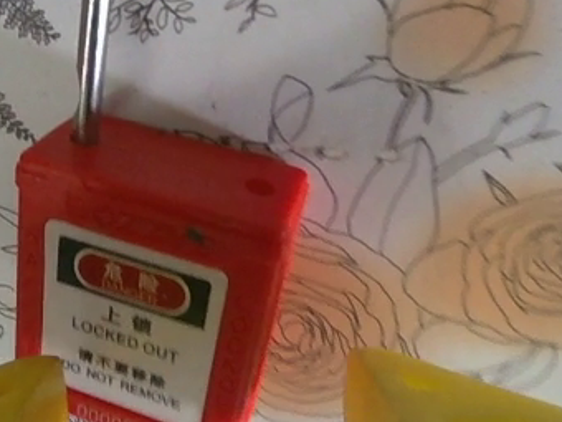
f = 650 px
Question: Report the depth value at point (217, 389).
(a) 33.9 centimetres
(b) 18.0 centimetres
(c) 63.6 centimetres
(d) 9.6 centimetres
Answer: (d)

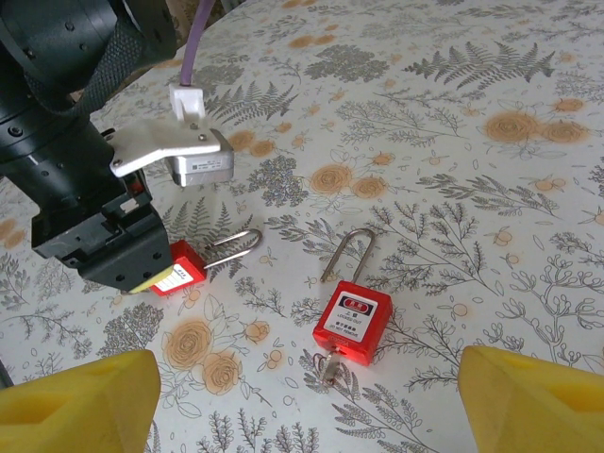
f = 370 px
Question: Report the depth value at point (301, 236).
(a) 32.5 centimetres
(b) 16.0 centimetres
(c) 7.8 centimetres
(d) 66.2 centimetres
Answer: (a)

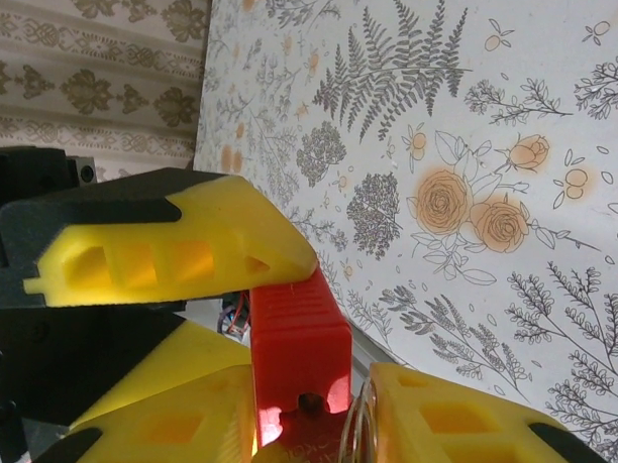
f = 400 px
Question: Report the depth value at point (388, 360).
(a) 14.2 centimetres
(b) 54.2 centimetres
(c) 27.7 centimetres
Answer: (c)

